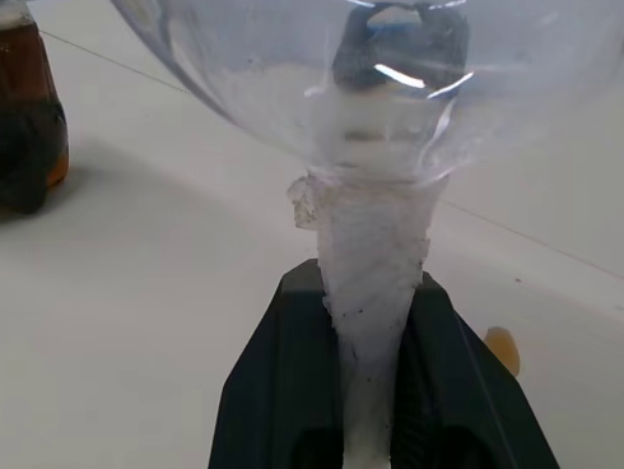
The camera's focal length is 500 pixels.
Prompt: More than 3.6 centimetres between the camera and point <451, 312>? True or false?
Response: True.

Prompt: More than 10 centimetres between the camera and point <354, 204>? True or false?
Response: False.

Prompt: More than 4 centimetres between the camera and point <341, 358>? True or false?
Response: True.

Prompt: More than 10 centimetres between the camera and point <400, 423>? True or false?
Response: False.

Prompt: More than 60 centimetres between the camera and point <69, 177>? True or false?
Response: False.

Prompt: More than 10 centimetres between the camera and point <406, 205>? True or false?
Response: False.

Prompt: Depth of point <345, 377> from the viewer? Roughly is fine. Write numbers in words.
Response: Seven centimetres.

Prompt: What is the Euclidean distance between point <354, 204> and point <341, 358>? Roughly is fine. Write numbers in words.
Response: Two centimetres.

